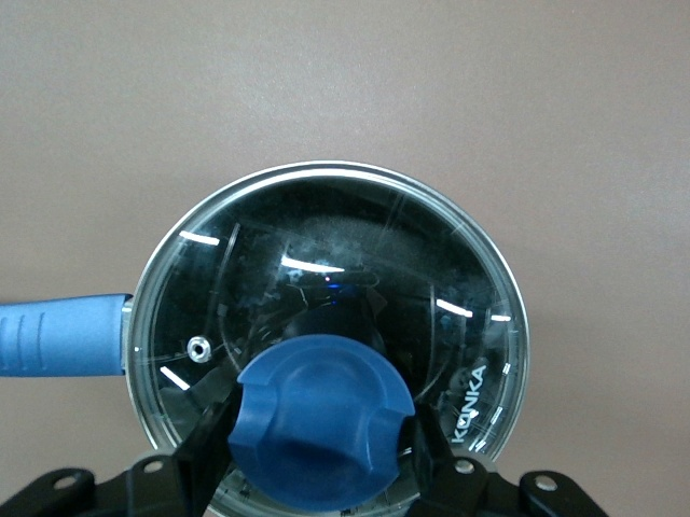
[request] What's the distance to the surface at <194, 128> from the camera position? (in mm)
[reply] 248 millimeters
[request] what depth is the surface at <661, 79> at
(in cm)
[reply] 24.4 centimeters
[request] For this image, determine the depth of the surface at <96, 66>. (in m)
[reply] 0.242 meters
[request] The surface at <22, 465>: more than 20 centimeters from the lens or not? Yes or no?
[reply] Yes
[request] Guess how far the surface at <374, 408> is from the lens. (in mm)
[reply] 135 millimeters
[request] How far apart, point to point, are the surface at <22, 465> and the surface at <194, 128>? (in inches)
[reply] 9.9 inches
